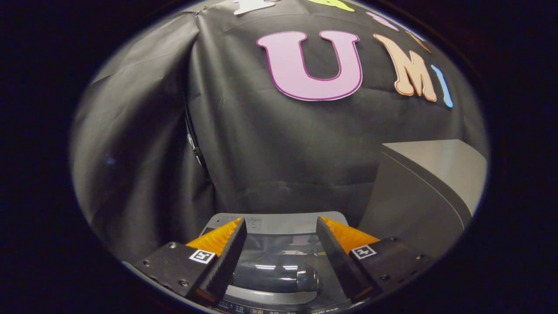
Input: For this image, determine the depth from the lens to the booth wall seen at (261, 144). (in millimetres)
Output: 405 millimetres
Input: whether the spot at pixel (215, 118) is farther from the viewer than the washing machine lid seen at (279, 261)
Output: yes
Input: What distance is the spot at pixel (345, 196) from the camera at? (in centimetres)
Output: 45.5 centimetres
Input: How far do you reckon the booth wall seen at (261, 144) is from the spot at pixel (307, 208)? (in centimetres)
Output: 30.4 centimetres
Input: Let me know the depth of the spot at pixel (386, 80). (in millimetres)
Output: 259 millimetres
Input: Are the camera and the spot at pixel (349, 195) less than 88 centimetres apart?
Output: yes
